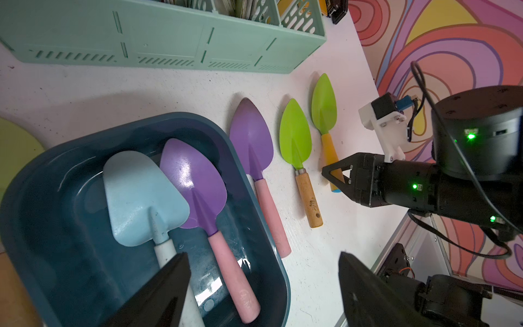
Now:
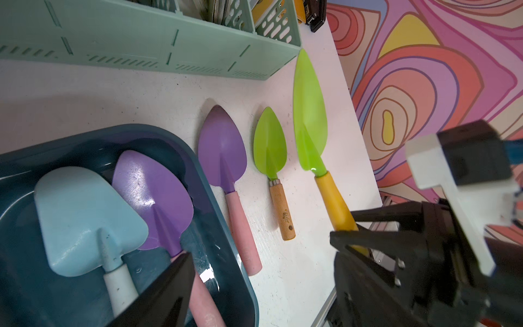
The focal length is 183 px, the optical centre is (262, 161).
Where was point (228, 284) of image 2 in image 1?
[259, 265]
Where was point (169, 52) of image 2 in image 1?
[204, 50]
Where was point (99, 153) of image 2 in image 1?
[149, 140]
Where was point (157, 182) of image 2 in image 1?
[195, 168]
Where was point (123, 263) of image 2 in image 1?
[169, 238]
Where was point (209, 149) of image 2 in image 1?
[239, 139]
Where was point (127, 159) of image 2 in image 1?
[171, 146]
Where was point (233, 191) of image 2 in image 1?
[261, 179]
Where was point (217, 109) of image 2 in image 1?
[245, 101]
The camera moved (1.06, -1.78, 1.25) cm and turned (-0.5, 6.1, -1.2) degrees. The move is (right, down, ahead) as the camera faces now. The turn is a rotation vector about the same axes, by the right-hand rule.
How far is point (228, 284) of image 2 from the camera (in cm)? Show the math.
In image 1: (259, 265)
Lens distortion: small, but non-square pixels can throw off triangulation
Depth by eye ≈ 23.2 cm
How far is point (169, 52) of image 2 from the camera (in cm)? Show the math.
In image 1: (204, 50)
Lens distortion: small, but non-square pixels can throw off triangulation
Depth by eye ≈ 19.5 cm
